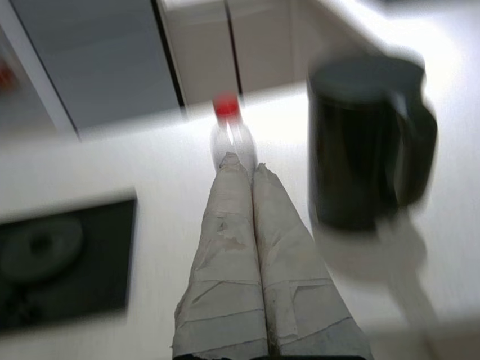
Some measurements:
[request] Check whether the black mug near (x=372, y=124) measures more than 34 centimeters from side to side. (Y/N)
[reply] N.
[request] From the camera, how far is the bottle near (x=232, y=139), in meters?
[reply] I'd say 0.452 meters.
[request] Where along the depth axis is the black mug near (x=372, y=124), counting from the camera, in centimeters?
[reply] About 38.0 centimeters.
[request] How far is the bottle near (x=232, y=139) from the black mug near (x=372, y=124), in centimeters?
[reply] Around 16.3 centimeters, point to point.
